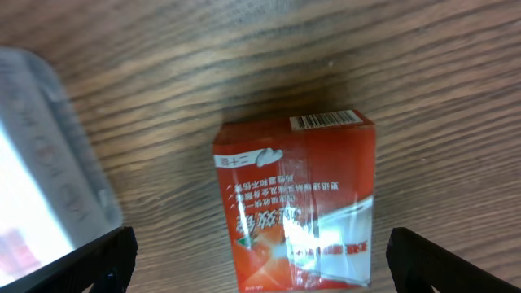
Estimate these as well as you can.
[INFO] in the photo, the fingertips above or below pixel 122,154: below
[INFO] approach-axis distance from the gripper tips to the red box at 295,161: 30 mm
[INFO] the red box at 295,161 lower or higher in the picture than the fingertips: higher
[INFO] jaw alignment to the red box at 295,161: 16 mm right / 17 mm up
